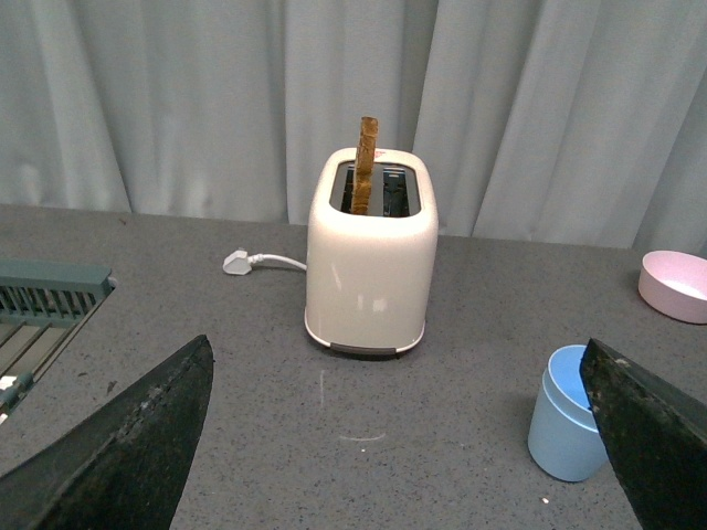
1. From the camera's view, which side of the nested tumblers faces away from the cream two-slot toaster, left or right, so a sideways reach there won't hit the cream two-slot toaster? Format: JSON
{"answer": "right"}
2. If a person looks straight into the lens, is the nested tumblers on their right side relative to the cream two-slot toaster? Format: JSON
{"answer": "no"}
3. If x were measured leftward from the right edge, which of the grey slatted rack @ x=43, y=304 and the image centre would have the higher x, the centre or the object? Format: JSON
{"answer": "the object"}
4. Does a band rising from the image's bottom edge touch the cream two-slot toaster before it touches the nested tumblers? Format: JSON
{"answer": "no"}
